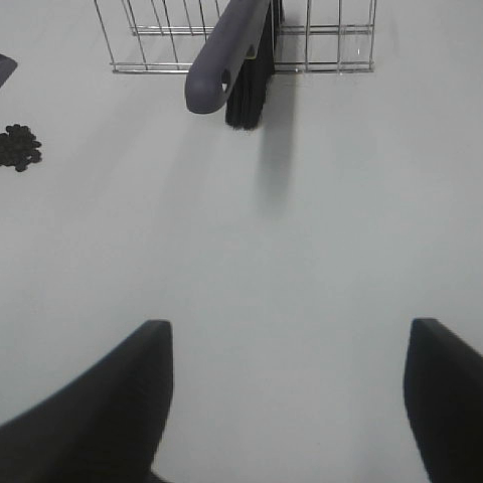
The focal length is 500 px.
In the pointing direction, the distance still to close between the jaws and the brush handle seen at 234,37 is 11.9 inches.
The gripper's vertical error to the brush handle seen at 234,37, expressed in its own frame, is 2.7 inches up.
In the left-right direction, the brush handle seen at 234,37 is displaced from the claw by 1.3 inches to the left.
